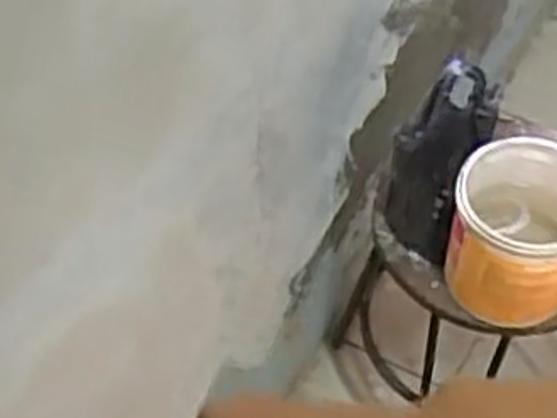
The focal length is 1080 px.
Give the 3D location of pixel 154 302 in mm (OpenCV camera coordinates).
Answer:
(-131, 99, 1147)

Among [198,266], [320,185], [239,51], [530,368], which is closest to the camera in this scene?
[239,51]

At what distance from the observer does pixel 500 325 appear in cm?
124.8

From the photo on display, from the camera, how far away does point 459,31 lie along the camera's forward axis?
167.5 centimetres

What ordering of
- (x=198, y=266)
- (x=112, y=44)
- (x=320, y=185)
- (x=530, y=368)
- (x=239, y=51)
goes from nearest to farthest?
(x=112, y=44) → (x=239, y=51) → (x=198, y=266) → (x=320, y=185) → (x=530, y=368)

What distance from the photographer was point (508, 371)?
1.716m

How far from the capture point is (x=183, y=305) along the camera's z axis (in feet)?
3.985

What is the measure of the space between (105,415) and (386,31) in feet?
2.038

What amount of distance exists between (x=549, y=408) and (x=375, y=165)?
1.246 metres

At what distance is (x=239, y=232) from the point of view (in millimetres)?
1268

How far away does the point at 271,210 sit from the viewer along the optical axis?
1.323m

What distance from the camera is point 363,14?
1336 millimetres

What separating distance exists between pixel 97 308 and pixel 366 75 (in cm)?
55.2

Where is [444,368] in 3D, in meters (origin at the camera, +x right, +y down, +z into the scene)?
(0.271, 0.259, 1.751)

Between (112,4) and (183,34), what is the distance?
124 mm

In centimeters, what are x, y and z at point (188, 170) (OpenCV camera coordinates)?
(-9.1, -3.9, 110.7)

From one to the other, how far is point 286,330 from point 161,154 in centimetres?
58.6

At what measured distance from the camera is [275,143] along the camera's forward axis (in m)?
1.244

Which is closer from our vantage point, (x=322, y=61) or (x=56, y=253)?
(x=56, y=253)

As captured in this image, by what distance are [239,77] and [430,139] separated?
0.850ft

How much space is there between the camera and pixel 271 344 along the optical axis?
153.9cm

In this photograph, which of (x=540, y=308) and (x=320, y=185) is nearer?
(x=540, y=308)
